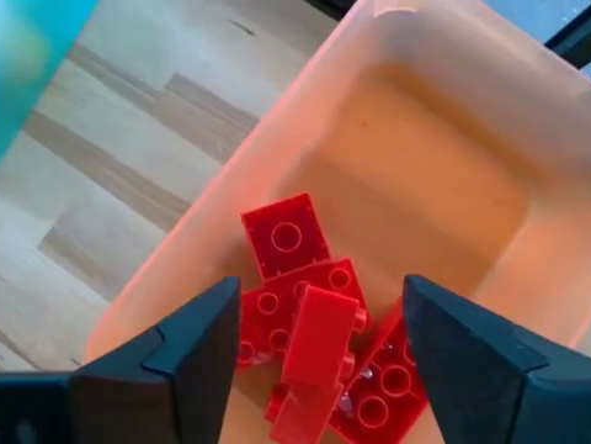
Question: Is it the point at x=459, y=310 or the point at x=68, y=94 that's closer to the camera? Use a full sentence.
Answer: In the depth comparison of the point at x=459, y=310 and the point at x=68, y=94, the closer one is the point at x=459, y=310.

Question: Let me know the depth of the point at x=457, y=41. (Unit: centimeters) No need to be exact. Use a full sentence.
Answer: Looking through the camera, the point at x=457, y=41 is about 16 centimetres away.

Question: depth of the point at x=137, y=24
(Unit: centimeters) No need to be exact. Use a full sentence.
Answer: In camera coordinates, the point at x=137, y=24 has a depth of 21 centimetres.

